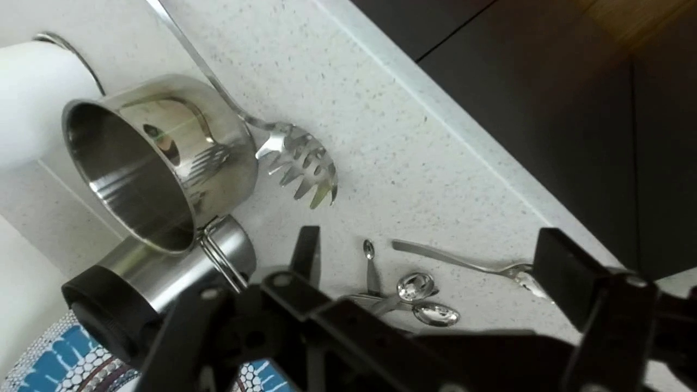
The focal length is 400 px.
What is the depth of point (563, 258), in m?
0.139
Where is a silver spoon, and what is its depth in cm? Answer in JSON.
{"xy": [436, 314], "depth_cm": 40.8}
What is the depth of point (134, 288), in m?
0.424
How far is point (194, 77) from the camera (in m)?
0.406
